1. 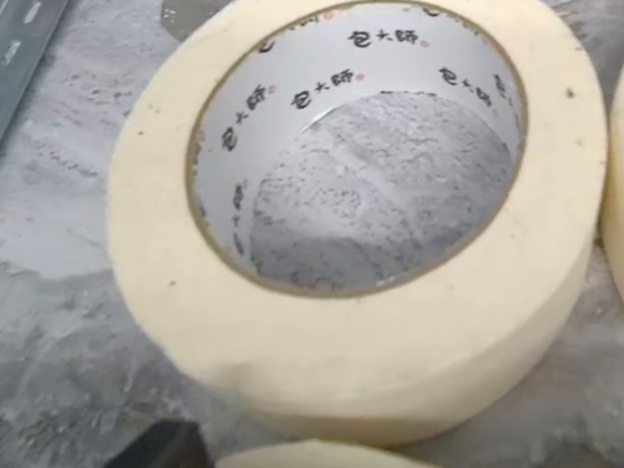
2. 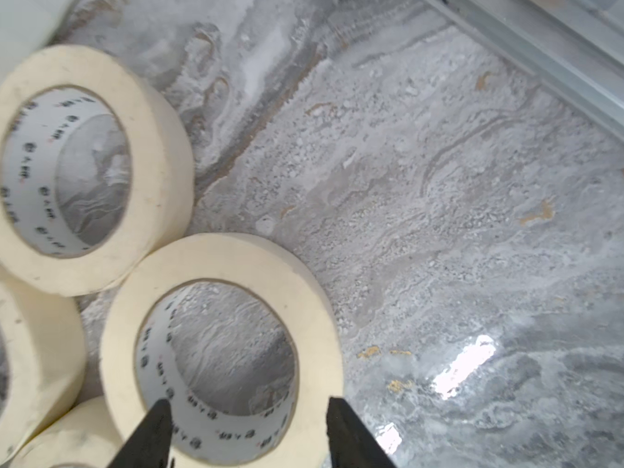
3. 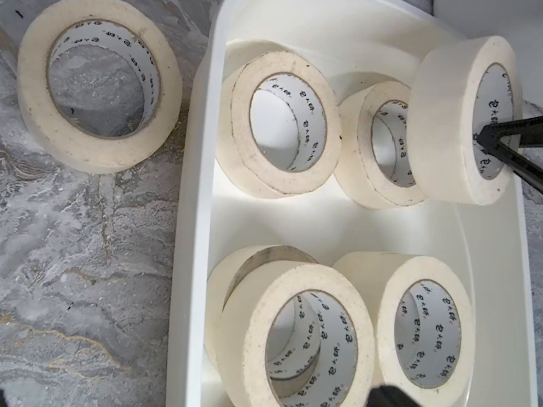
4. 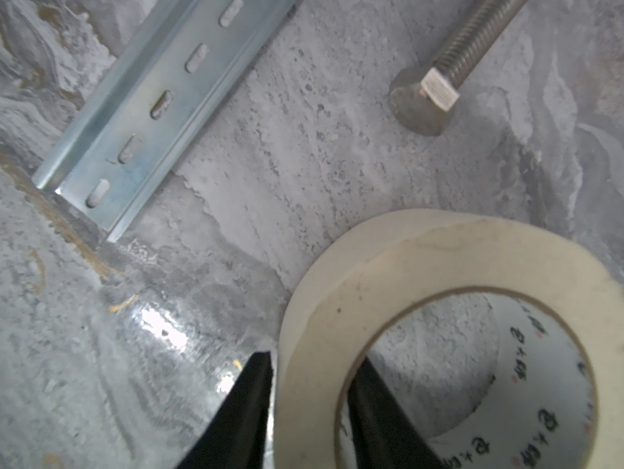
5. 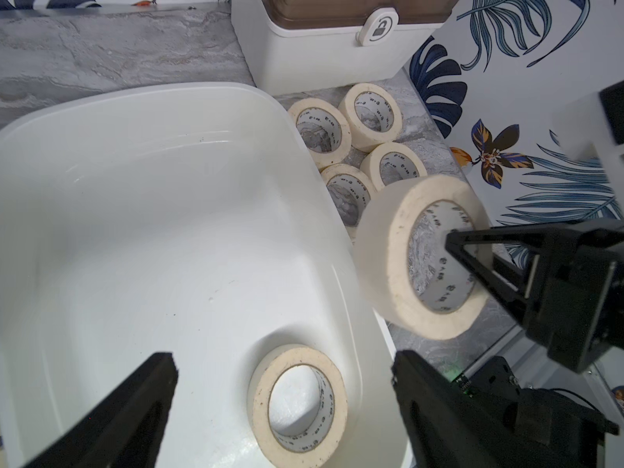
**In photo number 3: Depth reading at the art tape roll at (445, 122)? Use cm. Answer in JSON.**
{"answer_cm": 33.2}

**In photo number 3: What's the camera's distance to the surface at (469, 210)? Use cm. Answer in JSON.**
{"answer_cm": 44.4}

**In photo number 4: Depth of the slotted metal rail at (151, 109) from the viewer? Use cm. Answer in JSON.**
{"answer_cm": 9.5}

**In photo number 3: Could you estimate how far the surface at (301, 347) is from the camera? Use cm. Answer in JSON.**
{"answer_cm": 34.6}

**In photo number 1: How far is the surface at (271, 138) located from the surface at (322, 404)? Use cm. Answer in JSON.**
{"answer_cm": 8.7}

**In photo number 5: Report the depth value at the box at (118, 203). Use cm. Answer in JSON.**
{"answer_cm": 30.8}

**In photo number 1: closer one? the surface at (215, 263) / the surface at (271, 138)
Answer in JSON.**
{"answer": "surface at (215, 263)"}

